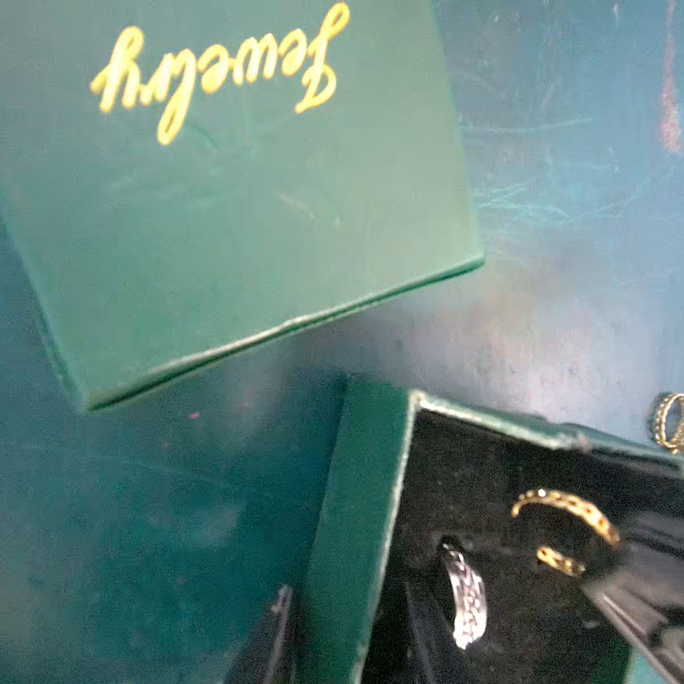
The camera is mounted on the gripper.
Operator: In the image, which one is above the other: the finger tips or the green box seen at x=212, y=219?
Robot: the green box seen at x=212, y=219
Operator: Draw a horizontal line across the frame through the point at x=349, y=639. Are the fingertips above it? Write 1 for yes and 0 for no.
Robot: 1
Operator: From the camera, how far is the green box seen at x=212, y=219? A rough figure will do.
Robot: 6 cm
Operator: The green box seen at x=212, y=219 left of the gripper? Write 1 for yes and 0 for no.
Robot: 1
